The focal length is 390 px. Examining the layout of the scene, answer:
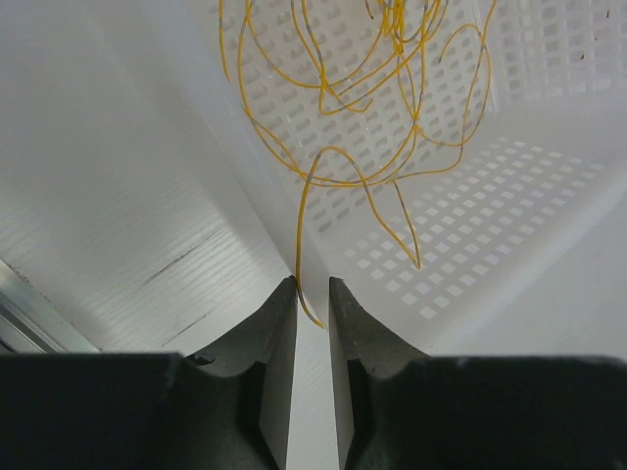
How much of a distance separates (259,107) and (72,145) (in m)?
0.099

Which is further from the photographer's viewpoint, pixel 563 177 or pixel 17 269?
pixel 563 177

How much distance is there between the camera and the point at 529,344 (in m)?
0.428

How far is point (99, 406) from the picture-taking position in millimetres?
31

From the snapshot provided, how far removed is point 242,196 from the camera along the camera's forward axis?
235 mm

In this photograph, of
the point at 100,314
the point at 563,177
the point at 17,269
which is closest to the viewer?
the point at 17,269

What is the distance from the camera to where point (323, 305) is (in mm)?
151

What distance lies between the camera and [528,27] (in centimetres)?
26.4

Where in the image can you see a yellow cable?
[300,226]

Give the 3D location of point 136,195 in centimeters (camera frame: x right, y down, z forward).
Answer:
(-9.8, -2.5, 20.9)

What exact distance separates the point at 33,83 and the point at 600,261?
558 millimetres

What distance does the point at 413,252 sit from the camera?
0.811 ft

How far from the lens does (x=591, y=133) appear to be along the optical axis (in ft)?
0.852

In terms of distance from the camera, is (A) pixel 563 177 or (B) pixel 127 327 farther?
(A) pixel 563 177

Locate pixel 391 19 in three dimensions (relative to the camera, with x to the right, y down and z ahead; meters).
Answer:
(0.048, -0.142, 0.244)

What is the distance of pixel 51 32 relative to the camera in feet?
0.574

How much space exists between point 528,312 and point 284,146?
1.093 ft

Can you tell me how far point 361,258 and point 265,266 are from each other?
6.4cm
